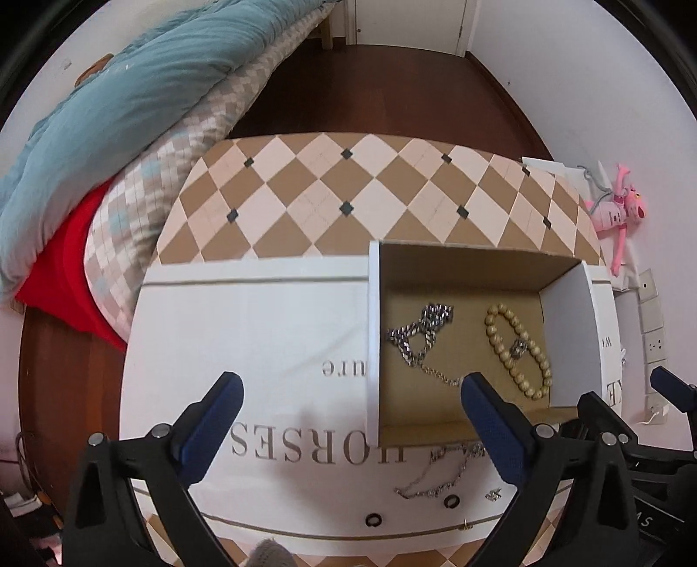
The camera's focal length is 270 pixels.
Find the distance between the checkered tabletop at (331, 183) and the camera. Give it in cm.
approximately 26.6 cm
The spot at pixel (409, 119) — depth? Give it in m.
approximately 0.976 m
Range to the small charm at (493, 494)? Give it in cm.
approximately 16.0 cm
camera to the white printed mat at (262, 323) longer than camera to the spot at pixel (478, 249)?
yes
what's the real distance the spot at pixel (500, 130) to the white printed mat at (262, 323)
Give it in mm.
approximately 1400 mm
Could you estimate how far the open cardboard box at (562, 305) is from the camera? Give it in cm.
approximately 18.2 cm
